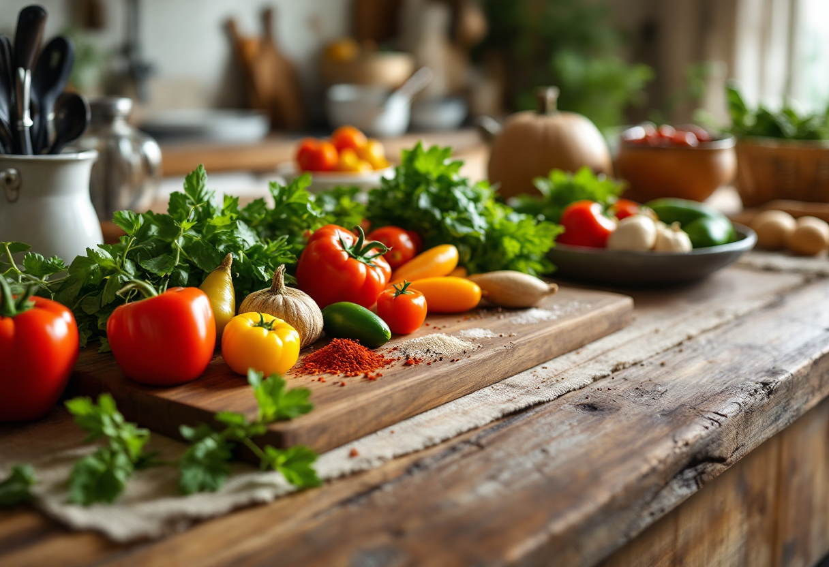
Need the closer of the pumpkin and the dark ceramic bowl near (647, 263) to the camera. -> The dark ceramic bowl
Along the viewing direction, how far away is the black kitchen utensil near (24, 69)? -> ~1.24 metres
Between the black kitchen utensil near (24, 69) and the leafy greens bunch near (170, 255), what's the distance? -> ~0.26 metres
